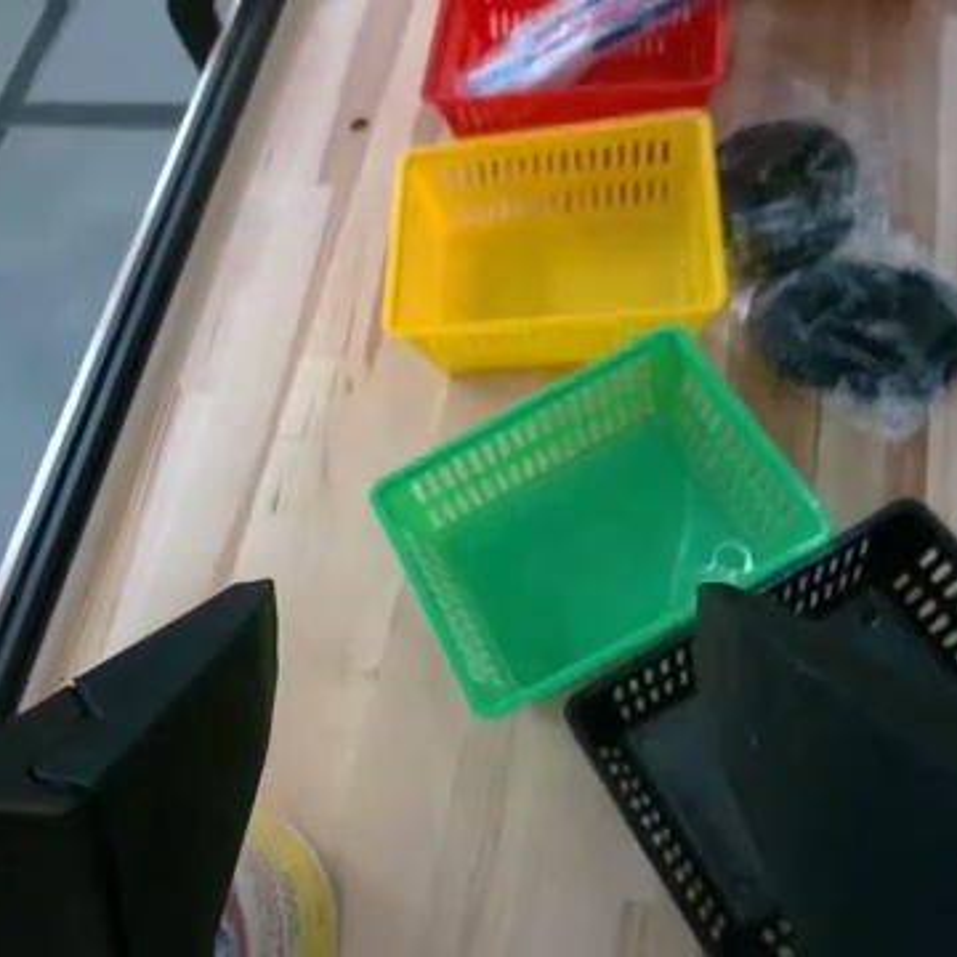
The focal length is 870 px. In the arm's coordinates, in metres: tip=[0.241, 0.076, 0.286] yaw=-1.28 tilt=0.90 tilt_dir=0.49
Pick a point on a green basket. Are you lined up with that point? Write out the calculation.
Green basket: pixel (620, 493)
Spot straight below the gripper: (604, 879)
Error right in the image ≈ 0.026 m
Error up in the image ≈ 0.162 m
Image right, in the arm's axes = (cos(yaw), sin(yaw)) = (cos(-1.28), sin(-1.28)) = (0.287, -0.958)
Image up, in the arm's axes = (-sin(yaw), cos(yaw)) = (0.958, 0.287)
Move = error right × image right + error up × image up = 0.026 × (0.287, -0.958) + 0.162 × (0.958, 0.287) = (0.163, 0.022) m
Goal = tip + move = (0.241, 0.076) + (0.163, 0.022) = (0.404, 0.098) m
Length of the move = √(0.163² + 0.022²) = 0.164 m
Lined up (within 0.02 m)? 0.164 ≥ 0.02, so no
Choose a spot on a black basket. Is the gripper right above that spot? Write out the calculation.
Black basket: pixel (897, 580)
Spot straight below the gripper: (604, 879)
Error right in the image ≈ 0.128 m
Error up in the image ≈ 0.103 m
Image right, in the arm's axes = (cos(yaw), sin(yaw)) = (cos(-1.28), sin(-1.28)) = (0.287, -0.958)
Image up, in the arm's axes = (-sin(yaw), cos(yaw)) = (0.958, 0.287)
Move = error right × image right + error up × image up = 0.128 × (0.287, -0.958) + 0.103 × (0.958, 0.287) = (0.135, -0.093) m
Goal = tip + move = (0.241, 0.076) + (0.135, -0.093) = (0.376, -0.017) m
Length of the move = √(0.135² + (-0.093)²) = 0.164 m
Lined up (within 0.02 m)? 0.164 ≥ 0.02, so no
